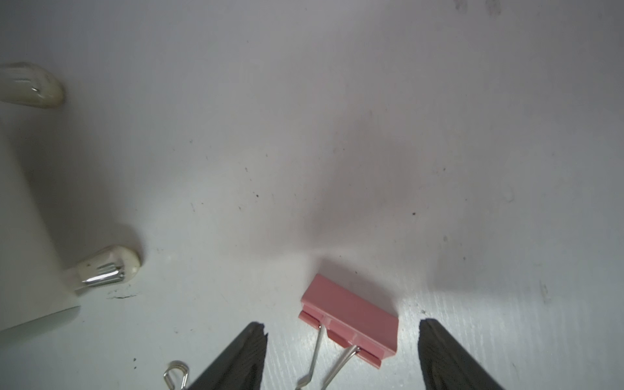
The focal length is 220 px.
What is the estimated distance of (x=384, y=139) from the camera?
0.110m

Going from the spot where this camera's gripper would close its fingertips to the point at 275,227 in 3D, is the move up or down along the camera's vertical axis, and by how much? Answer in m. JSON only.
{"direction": "up", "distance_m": 0.037}

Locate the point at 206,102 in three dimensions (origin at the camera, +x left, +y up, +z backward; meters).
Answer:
(0.071, 0.056, -0.132)

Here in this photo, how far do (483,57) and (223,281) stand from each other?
7.12 inches

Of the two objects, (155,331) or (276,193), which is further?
(155,331)

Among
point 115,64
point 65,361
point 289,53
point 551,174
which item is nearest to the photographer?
point 551,174

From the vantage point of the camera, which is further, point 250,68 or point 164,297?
point 164,297

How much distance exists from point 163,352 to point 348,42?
0.764 feet

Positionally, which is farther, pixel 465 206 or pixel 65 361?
pixel 65 361

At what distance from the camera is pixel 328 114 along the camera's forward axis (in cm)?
11.6

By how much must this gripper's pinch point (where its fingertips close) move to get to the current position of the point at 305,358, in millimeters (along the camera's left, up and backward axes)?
(16, -39, -40)

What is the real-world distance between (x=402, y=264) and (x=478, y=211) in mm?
43

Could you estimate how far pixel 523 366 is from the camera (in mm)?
105

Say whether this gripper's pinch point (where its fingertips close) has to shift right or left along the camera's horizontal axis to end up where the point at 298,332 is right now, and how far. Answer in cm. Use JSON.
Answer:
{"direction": "left", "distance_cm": 2.0}

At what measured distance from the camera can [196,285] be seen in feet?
0.491

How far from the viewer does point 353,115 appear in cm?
11.3

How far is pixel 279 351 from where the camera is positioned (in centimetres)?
13.9

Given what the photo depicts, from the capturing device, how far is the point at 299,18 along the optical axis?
114 millimetres

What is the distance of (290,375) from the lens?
0.139 meters

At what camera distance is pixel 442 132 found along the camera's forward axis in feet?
0.339

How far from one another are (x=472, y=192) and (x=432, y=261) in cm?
3.6

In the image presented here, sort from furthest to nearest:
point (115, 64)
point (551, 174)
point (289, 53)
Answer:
point (115, 64), point (289, 53), point (551, 174)

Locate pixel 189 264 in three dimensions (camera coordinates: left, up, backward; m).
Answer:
(0.092, -0.040, -0.149)

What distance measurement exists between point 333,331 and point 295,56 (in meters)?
0.138

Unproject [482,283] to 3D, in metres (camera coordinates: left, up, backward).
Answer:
(-0.077, -0.037, -0.106)

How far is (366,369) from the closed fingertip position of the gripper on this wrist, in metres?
0.053

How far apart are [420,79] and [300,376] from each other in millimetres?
172
